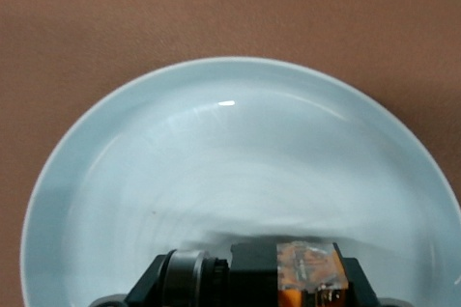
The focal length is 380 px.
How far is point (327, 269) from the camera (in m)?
0.133
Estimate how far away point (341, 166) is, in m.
0.153
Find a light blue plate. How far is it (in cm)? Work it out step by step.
Position in the image: (210, 153)
Edges: (34, 189), (452, 192)
Apparent span = √((452 − 34)² + (192 − 189)²) = 418 px
Real span ≈ 16.7 cm
Depth = focal length × real span ÷ apparent span = 380 × 16.7 ÷ 418 = 15.2 cm
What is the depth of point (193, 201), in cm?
16.2
